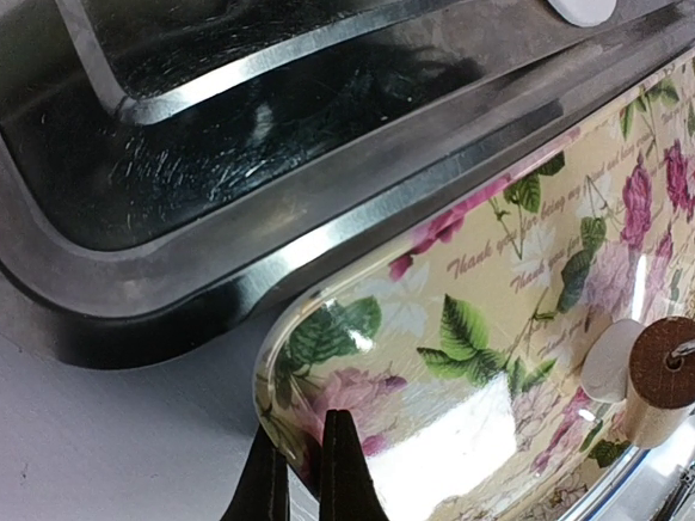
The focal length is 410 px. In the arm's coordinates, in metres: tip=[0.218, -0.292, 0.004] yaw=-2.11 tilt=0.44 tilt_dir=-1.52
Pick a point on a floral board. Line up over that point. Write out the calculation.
Floral board: at (450, 338)
Where the gripper would land: (307, 432)
Gap right in the image ≈ 0.045 m
Gap up in the image ≈ 0.016 m
Image right, in the arm's axes = (cos(yaw), sin(yaw)) = (cos(-2.11), sin(-2.11)) = (-0.513, -0.858)
Image up, in the arm's axes = (-sin(yaw), cos(yaw)) = (0.858, -0.513)
Move = gap right × image right + gap up × image up = 0.045 × (-0.513, -0.858) + 0.016 × (0.858, -0.513) = (-0.009, -0.047) m
Goal = tip + move = (0.218, -0.292) + (-0.009, -0.047) = (0.209, -0.339) m
Length of the move = √((-0.009)² + (-0.047)²) = 0.048 m
Lined up already (within 0.02 m)? 0.048 ≥ 0.02, so no
